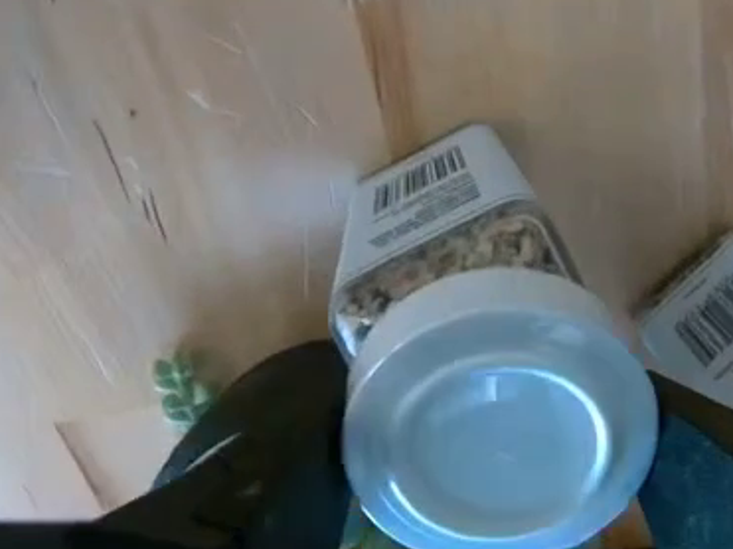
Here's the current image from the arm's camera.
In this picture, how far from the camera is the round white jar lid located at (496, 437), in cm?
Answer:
8.5 centimeters
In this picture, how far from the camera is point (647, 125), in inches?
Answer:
6.8 inches
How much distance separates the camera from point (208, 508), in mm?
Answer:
62 millimeters
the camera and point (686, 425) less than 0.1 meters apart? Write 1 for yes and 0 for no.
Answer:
1
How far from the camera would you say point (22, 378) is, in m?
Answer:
0.215 meters
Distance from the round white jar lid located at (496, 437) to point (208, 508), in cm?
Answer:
4.0 centimeters
